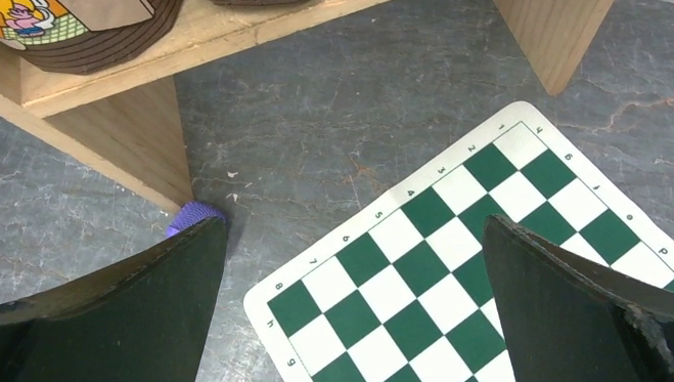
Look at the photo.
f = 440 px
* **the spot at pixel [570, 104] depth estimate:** 419 mm
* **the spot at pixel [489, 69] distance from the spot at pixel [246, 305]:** 334 mm
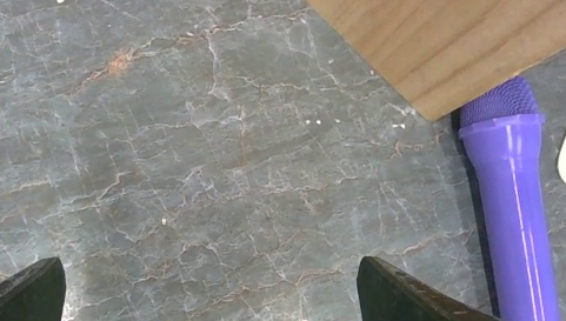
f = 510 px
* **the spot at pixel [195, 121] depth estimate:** 324 mm
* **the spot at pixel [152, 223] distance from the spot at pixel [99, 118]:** 73 mm
